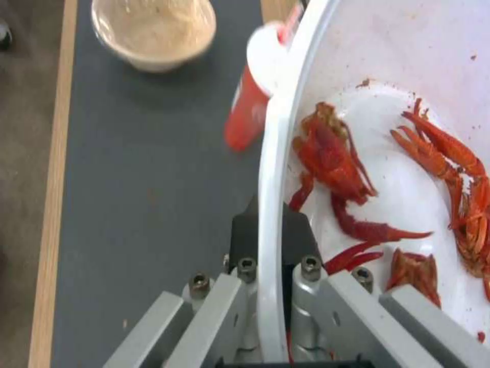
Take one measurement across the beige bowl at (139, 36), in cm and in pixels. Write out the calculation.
True size ≈ 19.3 cm
Edges: (97, 36), (214, 36)
Size in pixels = 214 - 97 = 117 px
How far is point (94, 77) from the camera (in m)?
0.426
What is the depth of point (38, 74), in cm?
108.7
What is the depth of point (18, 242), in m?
0.946
